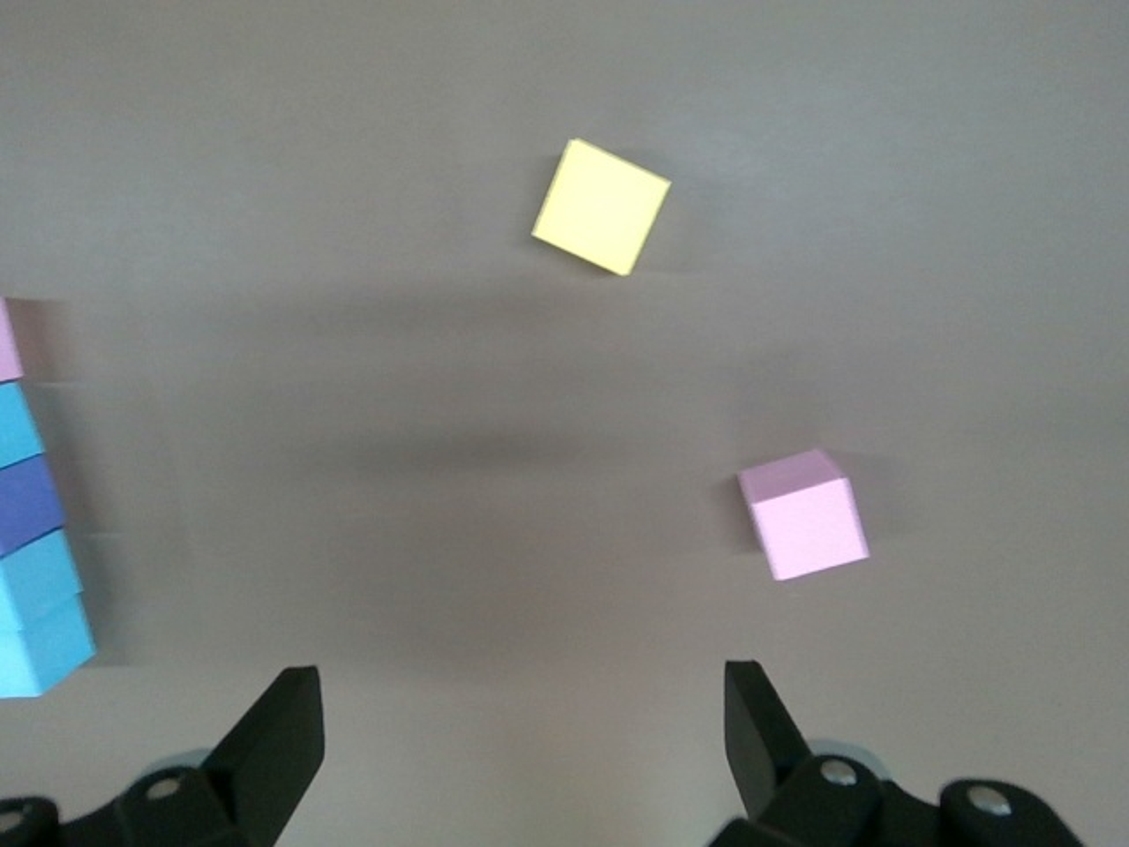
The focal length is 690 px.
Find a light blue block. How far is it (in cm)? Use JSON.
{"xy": [37, 574], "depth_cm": 54.5}
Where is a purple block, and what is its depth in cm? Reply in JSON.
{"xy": [29, 502], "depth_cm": 53.6}
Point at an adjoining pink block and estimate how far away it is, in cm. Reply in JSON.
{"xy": [798, 494], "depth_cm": 44.2}
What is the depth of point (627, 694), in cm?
56.7
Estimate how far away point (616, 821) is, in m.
0.606
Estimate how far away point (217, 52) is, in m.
0.452
